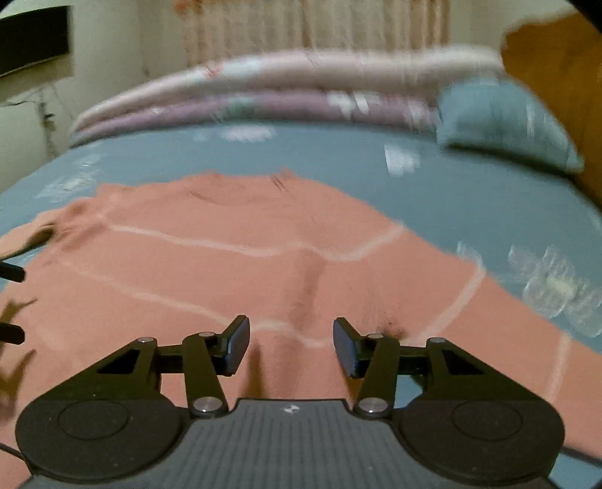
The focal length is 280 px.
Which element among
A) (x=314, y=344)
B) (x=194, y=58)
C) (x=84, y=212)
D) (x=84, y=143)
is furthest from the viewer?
(x=194, y=58)

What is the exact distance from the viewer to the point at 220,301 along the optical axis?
0.226 m

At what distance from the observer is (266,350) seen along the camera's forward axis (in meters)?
0.187

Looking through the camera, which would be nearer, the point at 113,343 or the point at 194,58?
the point at 113,343

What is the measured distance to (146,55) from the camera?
5.963 feet

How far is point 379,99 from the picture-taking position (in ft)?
2.189

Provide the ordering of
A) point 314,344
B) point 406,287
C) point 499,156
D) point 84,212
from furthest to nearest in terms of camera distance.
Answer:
point 499,156 > point 84,212 > point 406,287 > point 314,344

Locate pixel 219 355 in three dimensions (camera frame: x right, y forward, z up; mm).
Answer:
(-27, 96, -36)

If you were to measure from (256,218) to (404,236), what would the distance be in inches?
6.75

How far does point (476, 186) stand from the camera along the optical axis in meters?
0.412

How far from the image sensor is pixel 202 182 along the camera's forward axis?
0.421 m

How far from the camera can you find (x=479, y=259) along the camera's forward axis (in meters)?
0.266

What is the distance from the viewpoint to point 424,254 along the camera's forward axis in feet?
0.863

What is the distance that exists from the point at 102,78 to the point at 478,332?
2.569 meters

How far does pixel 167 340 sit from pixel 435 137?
0.761 m

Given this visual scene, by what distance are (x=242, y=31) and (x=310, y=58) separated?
178.4 centimetres

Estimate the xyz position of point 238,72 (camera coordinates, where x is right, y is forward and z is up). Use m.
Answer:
(-0.166, 0.717, 0.573)

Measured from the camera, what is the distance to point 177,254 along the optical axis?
0.925 feet

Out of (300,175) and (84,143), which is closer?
(300,175)

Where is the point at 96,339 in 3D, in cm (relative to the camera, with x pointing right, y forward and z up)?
(-17.0, 19.3, -7.0)

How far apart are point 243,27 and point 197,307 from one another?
2505 mm

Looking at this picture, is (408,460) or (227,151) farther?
(227,151)
